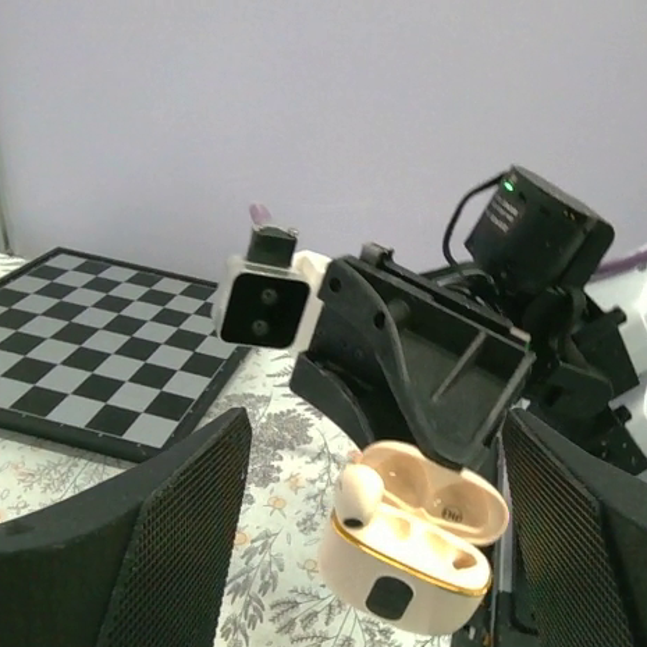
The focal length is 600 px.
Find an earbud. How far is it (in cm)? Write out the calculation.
Pixel: (358, 483)
Edge pixels: (356, 528), (361, 464)
Size in pixels = √((361 − 356)² + (528 − 464)²) = 64 px
Physical size ≈ 1.9 cm
Distance = focal length × physical size ÷ size in pixels = 600 × 1.9 ÷ 64 = 17.8 cm
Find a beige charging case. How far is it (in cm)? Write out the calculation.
Pixel: (404, 564)
Edge pixels: (379, 618), (448, 468)
Size in pixels = √((448 − 379)² + (618 − 468)²) = 165 px
Physical size ≈ 5.0 cm
Distance = focal length × physical size ÷ size in pixels = 600 × 5.0 ÷ 165 = 18.2 cm
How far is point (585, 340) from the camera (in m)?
0.361
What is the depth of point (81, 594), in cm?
6.6
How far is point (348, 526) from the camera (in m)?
0.180
